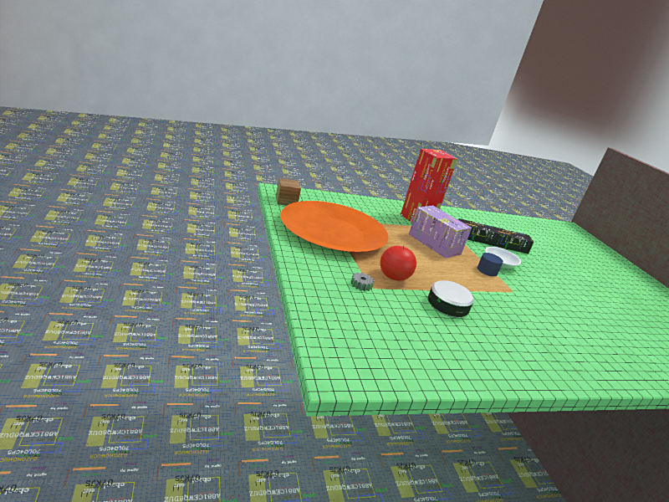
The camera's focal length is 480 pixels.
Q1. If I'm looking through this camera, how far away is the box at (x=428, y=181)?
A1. approximately 1.23m

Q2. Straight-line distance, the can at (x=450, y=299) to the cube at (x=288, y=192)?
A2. approximately 0.50m

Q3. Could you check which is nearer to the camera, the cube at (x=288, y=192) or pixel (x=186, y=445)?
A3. the cube at (x=288, y=192)

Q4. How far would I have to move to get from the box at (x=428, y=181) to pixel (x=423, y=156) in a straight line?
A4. approximately 0.07m

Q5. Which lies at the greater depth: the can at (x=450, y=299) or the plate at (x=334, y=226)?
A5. the plate

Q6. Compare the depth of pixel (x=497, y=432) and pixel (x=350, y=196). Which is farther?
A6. pixel (x=497, y=432)

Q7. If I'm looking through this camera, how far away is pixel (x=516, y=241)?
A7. approximately 1.26m

